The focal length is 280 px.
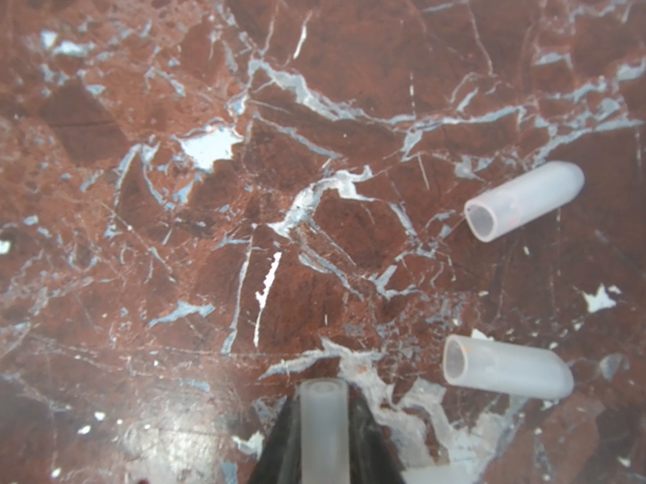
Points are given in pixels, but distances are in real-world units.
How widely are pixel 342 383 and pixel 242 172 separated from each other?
0.08 metres

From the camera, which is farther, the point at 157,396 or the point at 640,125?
the point at 640,125

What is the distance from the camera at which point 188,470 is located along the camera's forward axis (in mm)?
93

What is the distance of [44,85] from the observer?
0.343 ft

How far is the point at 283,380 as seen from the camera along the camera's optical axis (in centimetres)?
9.8

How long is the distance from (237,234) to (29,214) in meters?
0.07

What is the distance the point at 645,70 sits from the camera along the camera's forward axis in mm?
120

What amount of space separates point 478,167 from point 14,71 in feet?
0.58

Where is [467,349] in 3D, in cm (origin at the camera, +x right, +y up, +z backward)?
(4.8, -3.3, -9.3)

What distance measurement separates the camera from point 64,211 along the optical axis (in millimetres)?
100

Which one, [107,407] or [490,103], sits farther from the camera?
[490,103]

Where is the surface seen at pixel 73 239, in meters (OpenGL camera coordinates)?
(-0.088, 0.001, -0.099)

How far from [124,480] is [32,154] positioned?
0.361ft

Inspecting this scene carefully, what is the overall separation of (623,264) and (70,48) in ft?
0.74

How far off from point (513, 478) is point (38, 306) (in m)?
0.17

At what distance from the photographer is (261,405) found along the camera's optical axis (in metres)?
0.10

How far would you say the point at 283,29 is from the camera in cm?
11.3

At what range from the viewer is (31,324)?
0.10m

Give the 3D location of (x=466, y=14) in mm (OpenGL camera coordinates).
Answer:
(59, 87, -118)

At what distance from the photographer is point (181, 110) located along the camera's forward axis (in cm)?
10.7
